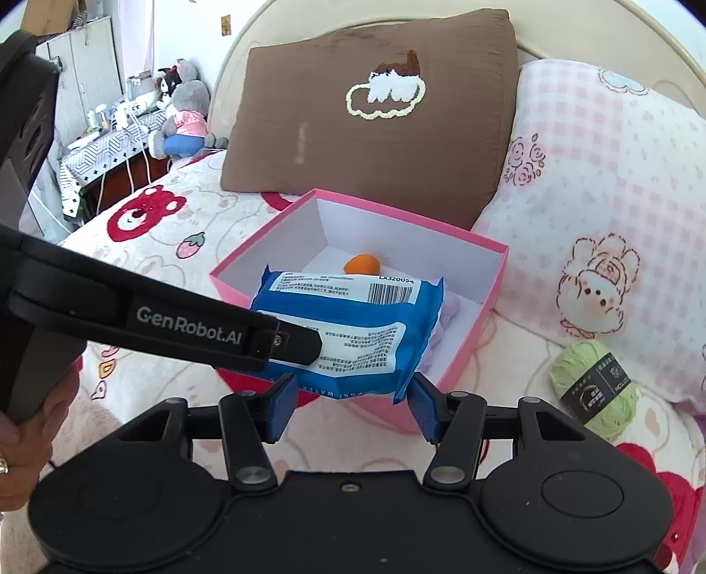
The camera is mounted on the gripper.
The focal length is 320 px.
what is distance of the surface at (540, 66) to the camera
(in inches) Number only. 11.1
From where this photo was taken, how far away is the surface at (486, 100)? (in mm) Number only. 346
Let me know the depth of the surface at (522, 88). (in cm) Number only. 31.8
